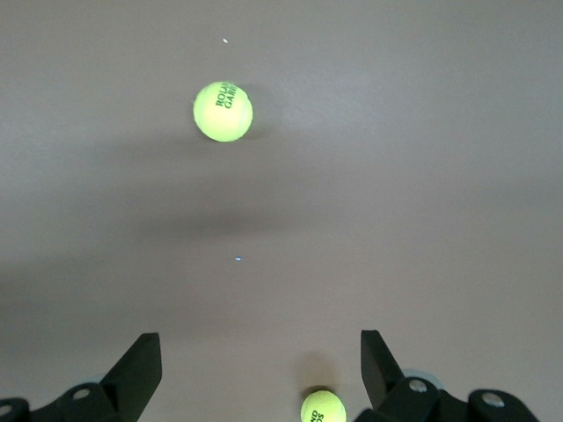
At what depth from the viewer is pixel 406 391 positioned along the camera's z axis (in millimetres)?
102

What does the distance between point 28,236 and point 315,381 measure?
47.1 centimetres

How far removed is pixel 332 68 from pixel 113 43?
0.268 metres

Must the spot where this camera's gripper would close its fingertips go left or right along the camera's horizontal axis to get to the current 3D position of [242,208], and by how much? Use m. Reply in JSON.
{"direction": "left", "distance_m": 0.045}

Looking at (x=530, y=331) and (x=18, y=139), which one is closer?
(x=18, y=139)

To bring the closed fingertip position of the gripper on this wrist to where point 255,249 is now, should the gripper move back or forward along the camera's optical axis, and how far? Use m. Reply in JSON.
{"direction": "forward", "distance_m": 0.315}

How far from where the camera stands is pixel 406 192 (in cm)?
46.7

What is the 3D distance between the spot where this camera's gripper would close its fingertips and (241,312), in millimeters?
353

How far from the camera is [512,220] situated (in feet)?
1.579

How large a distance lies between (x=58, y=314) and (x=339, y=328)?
1.361ft

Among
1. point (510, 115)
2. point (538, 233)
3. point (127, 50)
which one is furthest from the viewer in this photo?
point (538, 233)

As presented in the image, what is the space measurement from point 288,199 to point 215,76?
182 mm

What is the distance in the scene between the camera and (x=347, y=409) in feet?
1.810

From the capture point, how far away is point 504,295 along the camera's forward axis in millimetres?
511

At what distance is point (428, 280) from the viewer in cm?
50.0

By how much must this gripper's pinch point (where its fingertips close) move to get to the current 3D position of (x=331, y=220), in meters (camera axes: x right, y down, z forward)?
(0.077, -0.049, 0.309)

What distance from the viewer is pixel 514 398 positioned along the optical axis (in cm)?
9.6

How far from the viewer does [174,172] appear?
0.450 meters

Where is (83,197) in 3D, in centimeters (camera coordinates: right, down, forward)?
(-26.9, -2.0, 45.3)

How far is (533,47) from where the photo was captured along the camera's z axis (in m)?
0.426

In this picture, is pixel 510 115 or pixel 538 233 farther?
pixel 538 233

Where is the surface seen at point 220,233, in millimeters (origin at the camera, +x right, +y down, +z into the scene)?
(-87, 29, 472)

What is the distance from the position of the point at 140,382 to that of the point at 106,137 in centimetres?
38.9

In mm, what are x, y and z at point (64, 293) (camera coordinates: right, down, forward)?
(-315, 117, 486)

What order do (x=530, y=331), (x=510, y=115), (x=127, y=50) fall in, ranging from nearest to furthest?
1. (x=127, y=50)
2. (x=510, y=115)
3. (x=530, y=331)

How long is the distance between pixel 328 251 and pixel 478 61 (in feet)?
1.031

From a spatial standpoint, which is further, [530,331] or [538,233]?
[530,331]
